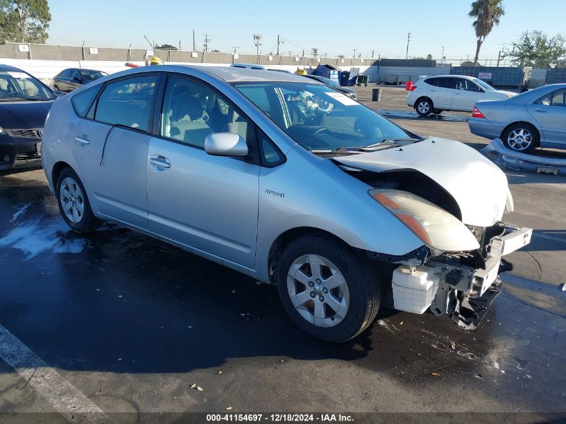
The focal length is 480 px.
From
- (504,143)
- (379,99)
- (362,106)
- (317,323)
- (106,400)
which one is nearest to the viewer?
(106,400)

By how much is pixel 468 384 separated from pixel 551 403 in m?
0.45

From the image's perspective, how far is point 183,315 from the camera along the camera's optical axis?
362cm

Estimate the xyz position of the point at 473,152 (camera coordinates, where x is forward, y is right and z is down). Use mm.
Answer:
(3855, 1549, -484)

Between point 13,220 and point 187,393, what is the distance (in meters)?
4.13

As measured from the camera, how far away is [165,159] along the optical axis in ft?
12.7

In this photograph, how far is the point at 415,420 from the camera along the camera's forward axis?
2604 millimetres

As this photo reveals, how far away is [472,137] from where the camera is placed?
13.6 m

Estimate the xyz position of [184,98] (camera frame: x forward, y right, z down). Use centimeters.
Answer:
(399, -83, -96)

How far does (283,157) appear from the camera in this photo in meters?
3.29

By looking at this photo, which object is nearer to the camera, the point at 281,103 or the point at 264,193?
the point at 264,193

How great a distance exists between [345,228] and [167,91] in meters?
2.13

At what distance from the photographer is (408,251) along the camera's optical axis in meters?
2.78

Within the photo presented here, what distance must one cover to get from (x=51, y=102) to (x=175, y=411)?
24.7 feet

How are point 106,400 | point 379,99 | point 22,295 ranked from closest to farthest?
point 106,400
point 22,295
point 379,99

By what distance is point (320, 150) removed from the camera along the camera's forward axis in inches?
136

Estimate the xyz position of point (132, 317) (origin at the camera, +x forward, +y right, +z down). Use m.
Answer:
(3.58, -1.13, 0.80)

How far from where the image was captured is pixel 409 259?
2797 millimetres

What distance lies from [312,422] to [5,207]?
539 cm

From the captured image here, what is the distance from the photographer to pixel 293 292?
3.32 metres

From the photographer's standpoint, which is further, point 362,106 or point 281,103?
point 362,106

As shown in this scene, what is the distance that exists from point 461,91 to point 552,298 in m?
16.4

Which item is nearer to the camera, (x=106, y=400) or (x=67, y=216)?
(x=106, y=400)
